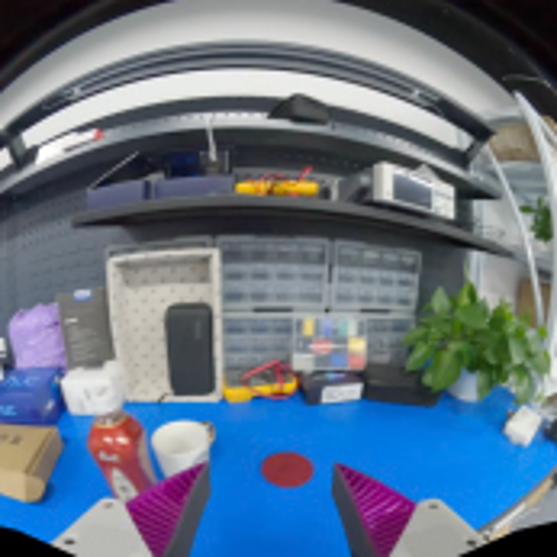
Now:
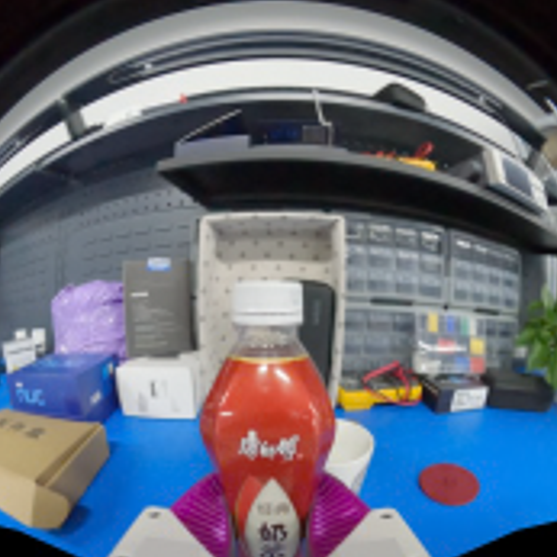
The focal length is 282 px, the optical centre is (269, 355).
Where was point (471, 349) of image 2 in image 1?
[350, 348]
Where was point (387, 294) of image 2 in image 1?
[268, 303]
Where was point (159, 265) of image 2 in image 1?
[83, 295]
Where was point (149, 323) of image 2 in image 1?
[81, 341]
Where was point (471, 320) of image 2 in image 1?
[351, 322]
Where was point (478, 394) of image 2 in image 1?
[350, 389]
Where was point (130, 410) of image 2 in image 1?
[73, 410]
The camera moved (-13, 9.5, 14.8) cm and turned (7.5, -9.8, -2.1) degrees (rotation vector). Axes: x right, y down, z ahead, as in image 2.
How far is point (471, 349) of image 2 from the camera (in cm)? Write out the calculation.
Match in image 1: (350, 348)
Lens distortion: too large to triangulate
Estimated depth: about 51.0 cm
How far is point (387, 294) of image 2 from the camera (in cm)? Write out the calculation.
Match in image 1: (268, 303)
Lens distortion: too large to triangulate
Estimated depth: about 55.4 cm
